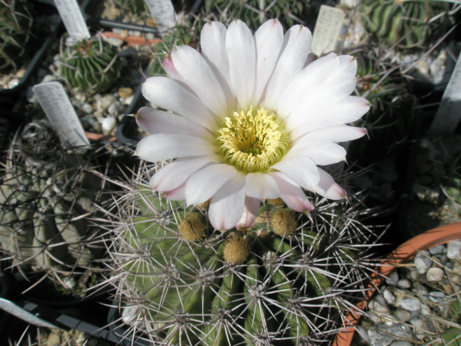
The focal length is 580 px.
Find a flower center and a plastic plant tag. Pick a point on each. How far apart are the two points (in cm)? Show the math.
Flower center: at (252, 140), depth ≈ 16.7 cm
Plastic plant tag: at (60, 113), depth ≈ 21.7 cm
Offset in the image plane ≈ 7.1 cm
Depth offset = 21.7 − 16.7 = 5.0 cm
Total distance = √(offset in the image plane² + depth offset²) = √(7.1² + 5.0²) = 8.7 cm
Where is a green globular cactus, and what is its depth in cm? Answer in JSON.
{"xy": [90, 65], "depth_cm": 25.8}
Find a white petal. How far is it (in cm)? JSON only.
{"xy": [242, 62], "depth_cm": 15.1}
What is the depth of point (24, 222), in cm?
19.2
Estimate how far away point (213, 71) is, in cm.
15.2
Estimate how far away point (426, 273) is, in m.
0.179
